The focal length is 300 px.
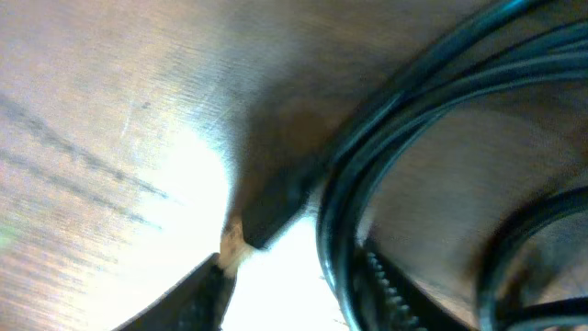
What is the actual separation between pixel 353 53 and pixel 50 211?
0.113 m

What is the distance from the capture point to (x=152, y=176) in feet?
0.300

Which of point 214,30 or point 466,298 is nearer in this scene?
point 214,30

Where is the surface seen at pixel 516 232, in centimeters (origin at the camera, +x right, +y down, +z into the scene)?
(6.2, 1.9, 8.3)

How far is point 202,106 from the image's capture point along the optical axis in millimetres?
80

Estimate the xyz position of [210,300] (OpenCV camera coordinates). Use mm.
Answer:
(-20, 32, 70)

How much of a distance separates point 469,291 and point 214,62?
102 millimetres

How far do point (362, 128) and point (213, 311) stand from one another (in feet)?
0.193

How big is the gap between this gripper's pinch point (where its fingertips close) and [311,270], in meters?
0.007

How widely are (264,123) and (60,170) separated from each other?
7.1cm

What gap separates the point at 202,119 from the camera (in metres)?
0.081

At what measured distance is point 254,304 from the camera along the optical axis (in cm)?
10.5

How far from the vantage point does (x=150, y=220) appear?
0.325 feet

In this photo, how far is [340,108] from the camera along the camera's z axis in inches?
2.98

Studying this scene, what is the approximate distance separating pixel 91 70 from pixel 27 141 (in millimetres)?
36

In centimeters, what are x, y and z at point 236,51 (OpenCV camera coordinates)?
(-1.5, -2.8, 7.3)

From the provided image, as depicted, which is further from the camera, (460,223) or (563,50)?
(460,223)

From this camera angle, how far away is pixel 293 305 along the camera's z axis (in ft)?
0.344

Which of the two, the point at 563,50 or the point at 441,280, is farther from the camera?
the point at 441,280

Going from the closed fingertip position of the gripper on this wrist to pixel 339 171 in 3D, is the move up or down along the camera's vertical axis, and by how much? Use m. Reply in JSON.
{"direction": "up", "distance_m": 0.032}

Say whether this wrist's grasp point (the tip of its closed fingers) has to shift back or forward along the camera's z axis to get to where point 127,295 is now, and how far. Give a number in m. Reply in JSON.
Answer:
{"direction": "forward", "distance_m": 0.022}

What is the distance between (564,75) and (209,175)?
0.301ft

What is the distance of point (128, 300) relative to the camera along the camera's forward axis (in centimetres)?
11.8

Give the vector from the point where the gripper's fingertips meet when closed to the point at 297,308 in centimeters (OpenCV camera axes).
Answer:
(0.1, 1.7, 1.0)

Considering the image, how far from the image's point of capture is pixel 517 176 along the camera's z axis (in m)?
0.077
